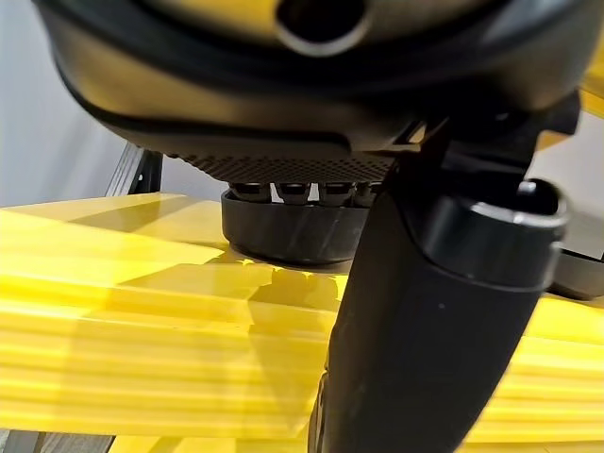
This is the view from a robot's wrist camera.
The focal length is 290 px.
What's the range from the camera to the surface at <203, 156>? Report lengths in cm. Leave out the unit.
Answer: 7.1
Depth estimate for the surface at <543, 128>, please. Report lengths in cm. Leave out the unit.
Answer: 5.0
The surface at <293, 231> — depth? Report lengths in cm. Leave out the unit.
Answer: 18.6
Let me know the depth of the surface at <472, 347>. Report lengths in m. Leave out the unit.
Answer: 0.054
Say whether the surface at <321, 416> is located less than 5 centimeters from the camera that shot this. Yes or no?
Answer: No
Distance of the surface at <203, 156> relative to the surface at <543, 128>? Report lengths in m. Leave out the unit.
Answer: 0.071
